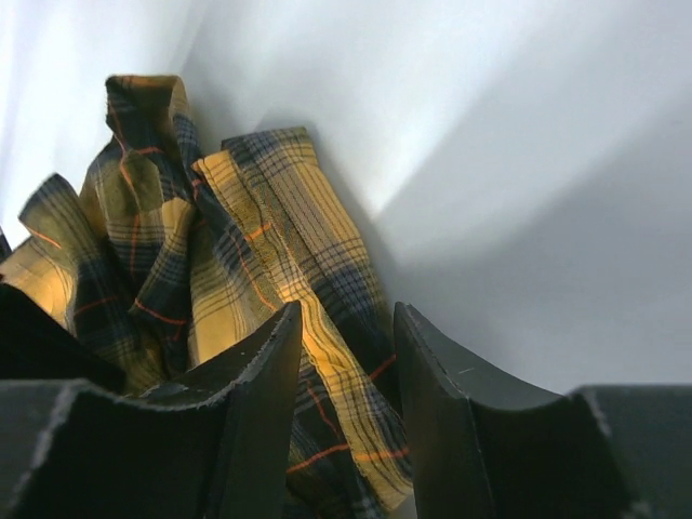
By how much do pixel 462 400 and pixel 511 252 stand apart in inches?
3.33

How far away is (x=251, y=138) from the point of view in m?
0.169

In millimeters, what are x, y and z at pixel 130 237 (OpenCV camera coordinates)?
(-118, -8, 231)

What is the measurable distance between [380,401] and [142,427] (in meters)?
0.118

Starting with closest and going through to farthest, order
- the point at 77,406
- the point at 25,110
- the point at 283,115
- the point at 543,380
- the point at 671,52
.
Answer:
the point at 77,406 → the point at 671,52 → the point at 543,380 → the point at 283,115 → the point at 25,110

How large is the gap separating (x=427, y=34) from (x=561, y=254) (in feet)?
0.281

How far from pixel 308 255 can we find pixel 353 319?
2.9 centimetres

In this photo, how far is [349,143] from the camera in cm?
17.0

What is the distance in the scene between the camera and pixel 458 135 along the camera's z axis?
14.4cm

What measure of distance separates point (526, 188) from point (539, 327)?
0.045 meters

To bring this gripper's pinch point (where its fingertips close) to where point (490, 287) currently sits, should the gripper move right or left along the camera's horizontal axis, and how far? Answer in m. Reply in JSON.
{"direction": "right", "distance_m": 0.050}

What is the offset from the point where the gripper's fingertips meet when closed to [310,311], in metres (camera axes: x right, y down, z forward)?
(-0.013, 0.005, 0.010)

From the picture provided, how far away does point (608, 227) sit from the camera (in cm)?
12.3

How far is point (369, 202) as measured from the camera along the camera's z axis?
16.9 cm

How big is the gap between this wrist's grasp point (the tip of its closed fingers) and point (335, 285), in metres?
0.008

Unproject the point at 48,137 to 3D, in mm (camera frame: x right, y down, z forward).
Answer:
(-242, -92, 346)

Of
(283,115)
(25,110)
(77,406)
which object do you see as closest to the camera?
(77,406)

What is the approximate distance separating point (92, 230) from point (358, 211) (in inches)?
6.46

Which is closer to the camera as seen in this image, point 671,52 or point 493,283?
point 671,52

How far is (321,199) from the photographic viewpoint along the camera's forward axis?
6.40 inches

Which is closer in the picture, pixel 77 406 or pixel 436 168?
pixel 77 406

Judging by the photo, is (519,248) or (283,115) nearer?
(519,248)

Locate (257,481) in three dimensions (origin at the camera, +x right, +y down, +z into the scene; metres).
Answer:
(-0.017, 0.044, 0.081)

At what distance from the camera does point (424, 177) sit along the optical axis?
0.502 ft

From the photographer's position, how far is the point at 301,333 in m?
0.140

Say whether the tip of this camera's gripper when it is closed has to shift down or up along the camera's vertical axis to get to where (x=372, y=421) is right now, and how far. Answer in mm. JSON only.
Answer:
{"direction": "down", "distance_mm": 44}

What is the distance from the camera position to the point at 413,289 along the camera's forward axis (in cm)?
16.3
